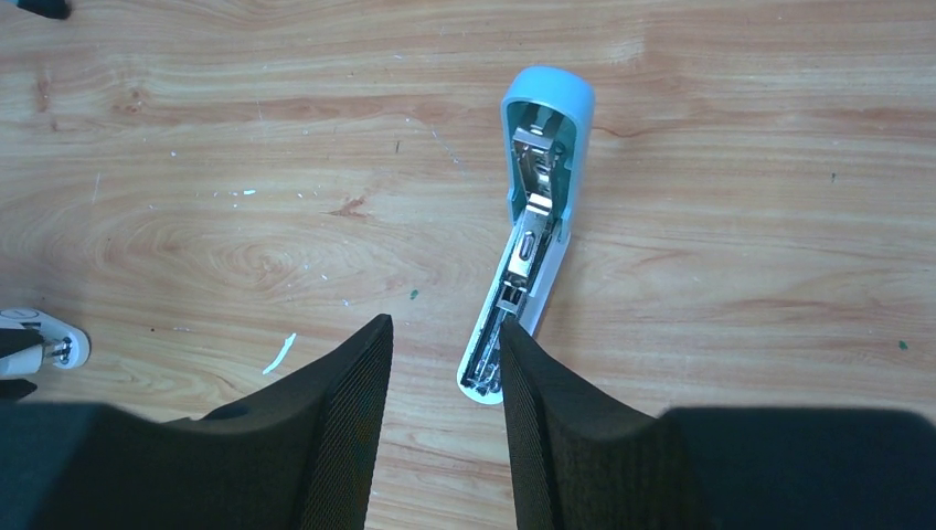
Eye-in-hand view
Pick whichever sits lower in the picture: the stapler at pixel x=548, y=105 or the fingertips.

The fingertips are lower in the picture.

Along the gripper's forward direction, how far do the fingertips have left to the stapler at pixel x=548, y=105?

Looks like 1.9 inches.

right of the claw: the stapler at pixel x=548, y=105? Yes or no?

yes

